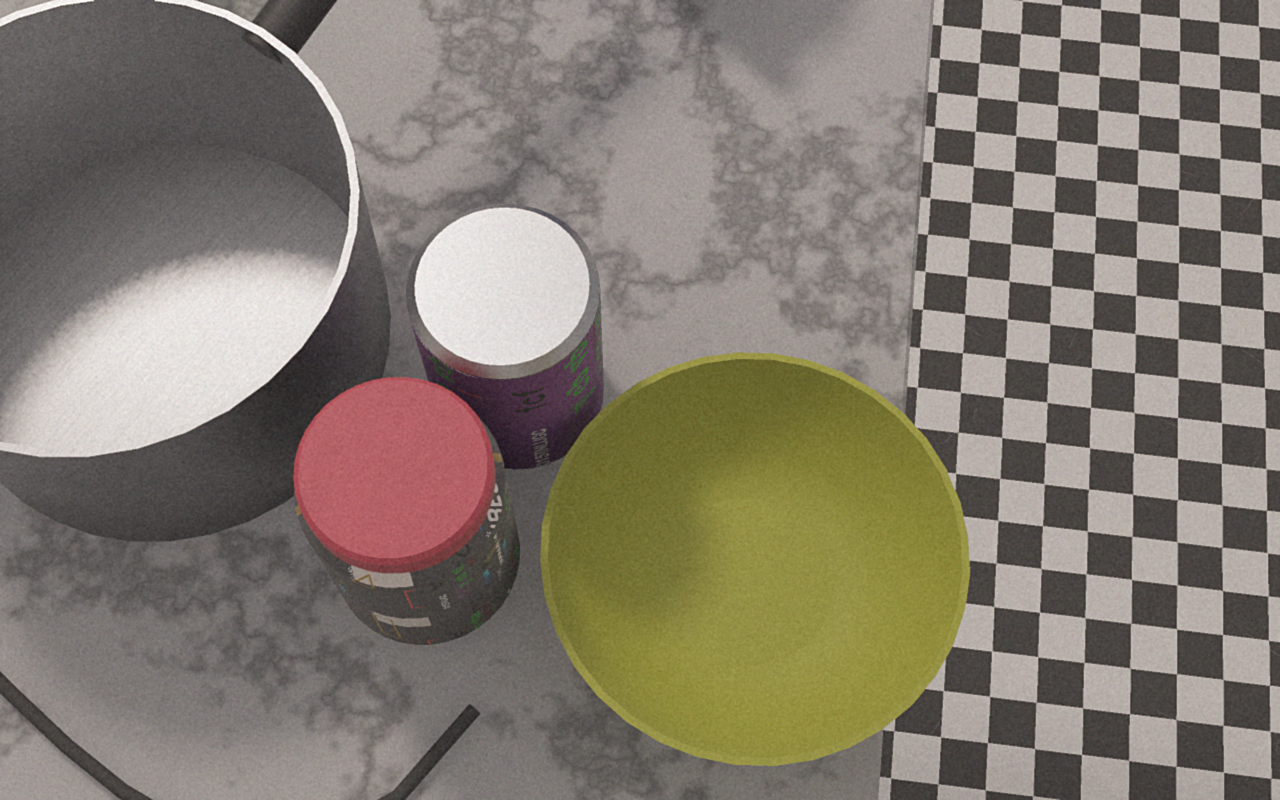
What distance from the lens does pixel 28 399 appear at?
28.51 inches

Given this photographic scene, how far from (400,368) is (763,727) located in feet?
0.74

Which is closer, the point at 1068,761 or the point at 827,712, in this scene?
the point at 827,712

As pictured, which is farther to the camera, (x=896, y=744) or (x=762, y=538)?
(x=896, y=744)

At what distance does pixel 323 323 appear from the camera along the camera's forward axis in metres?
0.62

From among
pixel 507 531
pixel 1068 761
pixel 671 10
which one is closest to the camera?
pixel 507 531

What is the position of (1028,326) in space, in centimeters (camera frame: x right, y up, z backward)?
(38.8, 7.3, -165.8)

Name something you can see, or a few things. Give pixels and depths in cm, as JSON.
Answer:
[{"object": "can", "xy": [512, 326], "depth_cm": 62.2}, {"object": "bowl", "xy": [755, 559], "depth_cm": 69.9}]

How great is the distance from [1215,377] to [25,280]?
123.0 centimetres

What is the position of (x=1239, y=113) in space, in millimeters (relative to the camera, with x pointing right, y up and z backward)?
(633, 302, -1751)

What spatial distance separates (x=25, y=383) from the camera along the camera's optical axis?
727 millimetres

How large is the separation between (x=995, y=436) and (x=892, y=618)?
38.20 inches

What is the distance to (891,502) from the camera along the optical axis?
689 millimetres

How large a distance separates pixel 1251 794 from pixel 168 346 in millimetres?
1134

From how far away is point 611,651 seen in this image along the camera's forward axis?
0.66 meters

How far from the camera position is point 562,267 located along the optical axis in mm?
632

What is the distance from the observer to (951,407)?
1.62 metres

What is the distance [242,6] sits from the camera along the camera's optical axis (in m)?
0.81
